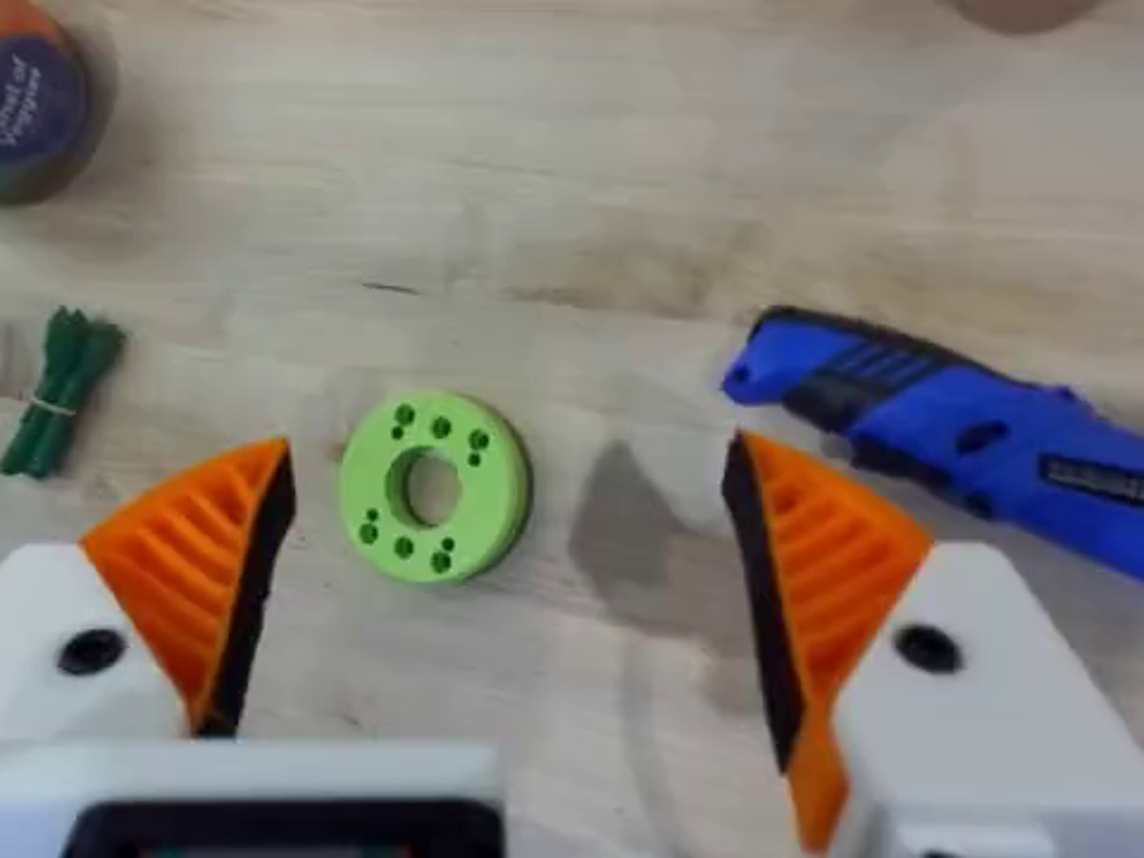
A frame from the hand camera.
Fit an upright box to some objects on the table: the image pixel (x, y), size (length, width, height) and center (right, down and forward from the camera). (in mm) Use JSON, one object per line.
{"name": "green plastic ring", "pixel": [492, 513], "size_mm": [89, 84, 22], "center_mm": [-61, 27, 400]}

